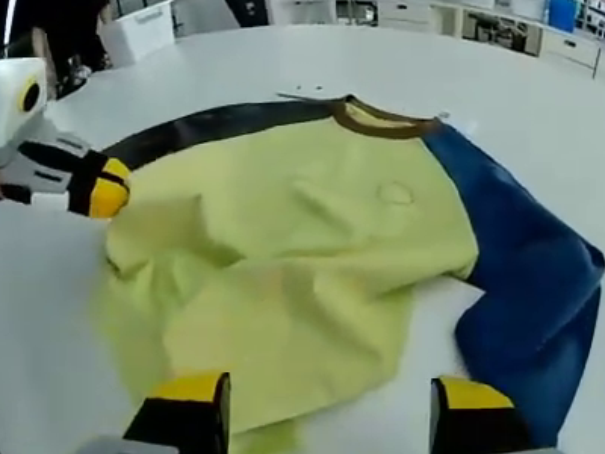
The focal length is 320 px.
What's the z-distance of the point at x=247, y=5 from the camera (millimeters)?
Close to 2122 millimeters.
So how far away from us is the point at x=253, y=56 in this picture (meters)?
I'd estimate 0.707 meters.
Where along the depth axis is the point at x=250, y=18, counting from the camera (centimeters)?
That's 220.8 centimeters.
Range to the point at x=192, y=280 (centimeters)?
Approximately 21.6 centimeters.
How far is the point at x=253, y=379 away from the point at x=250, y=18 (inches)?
Estimated: 108.5 inches.
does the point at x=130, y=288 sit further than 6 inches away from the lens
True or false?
true
